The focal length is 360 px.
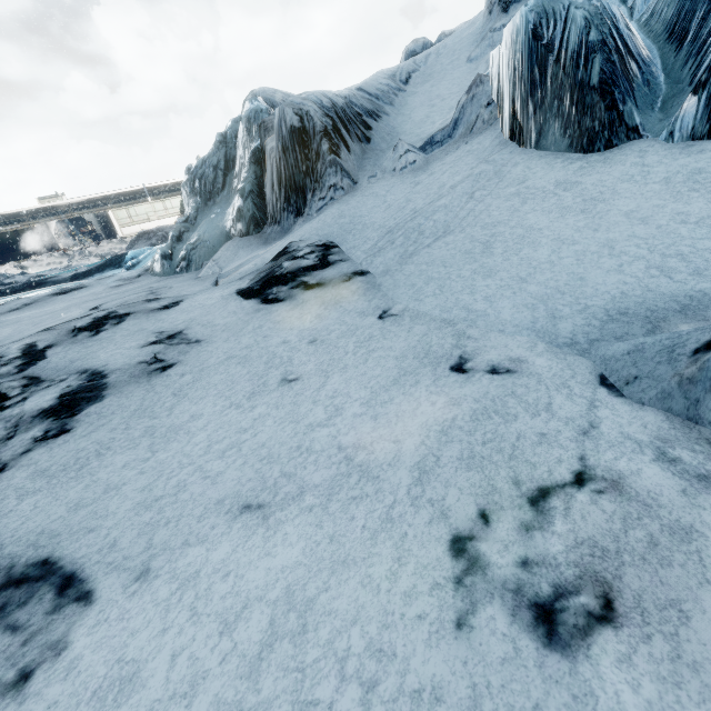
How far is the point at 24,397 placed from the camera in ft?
9.84

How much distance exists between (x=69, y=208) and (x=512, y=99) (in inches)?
1773

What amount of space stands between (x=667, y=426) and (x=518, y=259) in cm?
202

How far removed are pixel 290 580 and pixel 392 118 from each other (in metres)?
10.6

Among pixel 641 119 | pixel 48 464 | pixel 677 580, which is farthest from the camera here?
pixel 641 119

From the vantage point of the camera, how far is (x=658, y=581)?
1.02 metres

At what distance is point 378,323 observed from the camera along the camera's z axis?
3.26m

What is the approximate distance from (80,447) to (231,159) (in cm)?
1207

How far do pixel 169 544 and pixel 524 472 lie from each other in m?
1.57

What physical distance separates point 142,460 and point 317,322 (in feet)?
6.45

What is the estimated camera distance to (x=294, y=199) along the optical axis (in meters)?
8.41

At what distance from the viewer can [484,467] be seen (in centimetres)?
156

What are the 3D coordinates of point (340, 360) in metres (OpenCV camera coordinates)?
(-0.12, 0.04, 2.84)

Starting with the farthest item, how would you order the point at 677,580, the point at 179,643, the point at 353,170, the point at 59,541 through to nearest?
the point at 353,170 → the point at 59,541 → the point at 179,643 → the point at 677,580

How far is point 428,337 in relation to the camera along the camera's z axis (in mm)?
2793

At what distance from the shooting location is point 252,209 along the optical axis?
31.4ft

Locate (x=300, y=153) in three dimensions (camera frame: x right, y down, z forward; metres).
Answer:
(-1.22, -4.48, 7.91)

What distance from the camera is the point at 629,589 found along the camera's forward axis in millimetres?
1021

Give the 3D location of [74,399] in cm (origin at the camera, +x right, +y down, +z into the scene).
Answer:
(-228, 36, 288)

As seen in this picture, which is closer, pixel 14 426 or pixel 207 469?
pixel 207 469

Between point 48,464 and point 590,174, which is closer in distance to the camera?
point 48,464

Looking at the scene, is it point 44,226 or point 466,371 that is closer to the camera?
point 466,371

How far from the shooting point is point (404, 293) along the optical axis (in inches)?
143
